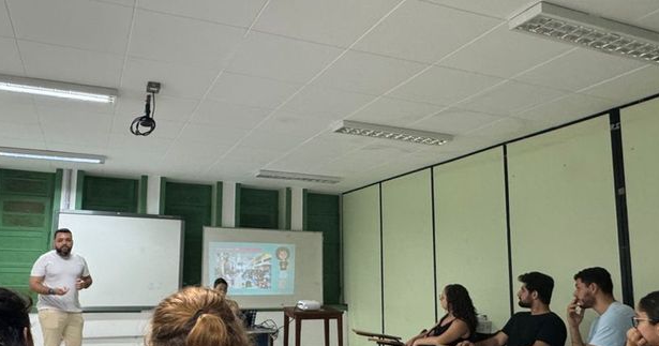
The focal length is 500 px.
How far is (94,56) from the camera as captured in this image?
123 inches

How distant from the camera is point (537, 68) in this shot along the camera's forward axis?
3.52 meters

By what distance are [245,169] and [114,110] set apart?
8.53 ft

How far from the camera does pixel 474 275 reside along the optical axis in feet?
18.2

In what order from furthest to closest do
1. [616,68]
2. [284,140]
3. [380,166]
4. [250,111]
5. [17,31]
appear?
[380,166], [284,140], [250,111], [616,68], [17,31]

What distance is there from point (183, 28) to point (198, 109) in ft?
4.64

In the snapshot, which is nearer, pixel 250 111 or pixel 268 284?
pixel 250 111

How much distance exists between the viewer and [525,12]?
2773 millimetres

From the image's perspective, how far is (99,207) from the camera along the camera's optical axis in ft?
21.8

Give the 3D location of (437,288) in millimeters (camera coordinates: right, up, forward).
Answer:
(1246, -1398, 6048)

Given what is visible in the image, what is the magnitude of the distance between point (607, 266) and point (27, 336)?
432 cm

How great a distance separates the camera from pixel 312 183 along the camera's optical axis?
757 cm

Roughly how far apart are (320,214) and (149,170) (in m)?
2.90

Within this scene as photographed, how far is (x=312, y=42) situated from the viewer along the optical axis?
304 centimetres

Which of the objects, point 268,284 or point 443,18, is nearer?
point 443,18

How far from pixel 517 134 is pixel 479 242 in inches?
47.9

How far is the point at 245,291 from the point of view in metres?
7.20

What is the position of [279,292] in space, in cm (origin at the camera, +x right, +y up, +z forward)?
(-80, -183, 742)

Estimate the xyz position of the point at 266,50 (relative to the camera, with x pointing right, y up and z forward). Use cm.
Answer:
(-41, 75, 313)

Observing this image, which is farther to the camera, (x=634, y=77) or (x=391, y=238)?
(x=391, y=238)

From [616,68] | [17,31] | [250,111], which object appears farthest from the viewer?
[250,111]

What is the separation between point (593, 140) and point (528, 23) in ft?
6.86

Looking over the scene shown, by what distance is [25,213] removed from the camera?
623cm
